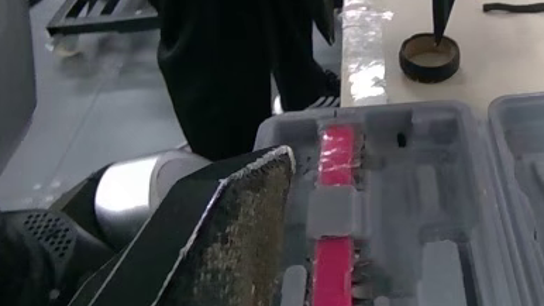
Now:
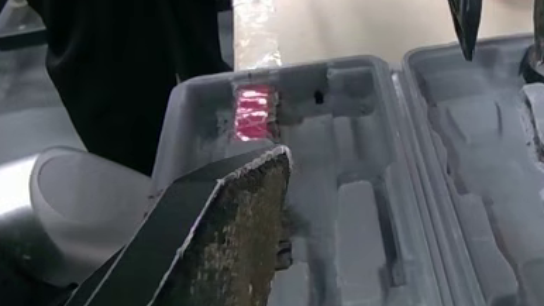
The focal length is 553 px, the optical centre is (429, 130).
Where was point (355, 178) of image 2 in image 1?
[439, 235]
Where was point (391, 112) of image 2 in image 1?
[477, 165]
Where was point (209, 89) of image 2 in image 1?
[295, 126]
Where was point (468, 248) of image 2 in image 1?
out of view
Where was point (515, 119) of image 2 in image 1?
out of view
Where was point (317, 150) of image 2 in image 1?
[400, 198]
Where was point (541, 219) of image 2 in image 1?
out of view
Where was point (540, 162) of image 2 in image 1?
out of view
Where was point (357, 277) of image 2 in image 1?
out of view
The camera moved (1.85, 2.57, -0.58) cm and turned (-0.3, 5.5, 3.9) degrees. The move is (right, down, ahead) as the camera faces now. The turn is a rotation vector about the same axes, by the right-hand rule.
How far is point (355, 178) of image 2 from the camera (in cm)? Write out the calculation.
Same point in image 1: (439, 235)
Lens distortion: small
Without the rotation = (439, 235) rotated by (0.3, -5.5, -3.9) degrees = (393, 233)
Disparity in y = 233 - 178 = 55 px
Pixels from centre = 233 - 130 = 103 px
Depth = (focal length * move down - pixels from centre * move ahead) / disparity = (553 * 2.57 - 103 * (-0.58)) / 55 = (1421.21 - (-59.74)) / 55 = 1480.95 / 55 = 26.9 cm
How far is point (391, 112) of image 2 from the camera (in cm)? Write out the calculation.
Same point in image 1: (477, 165)
Lens distortion: small
Without the rotation = (477, 165) rotated by (0.3, -5.5, -3.9) degrees = (426, 160)
Disparity in y = 160 - 112 = 48 px
Pixels from centre = 160 - 130 = 30 px
Depth = (focal length * move down - pixels from centre * move ahead) / disparity = (553 * 2.57 - 30 * (-0.58)) / 48 = (1421.21 - (-17.4)) / 48 = 1438.61 / 48 = 30.0 cm
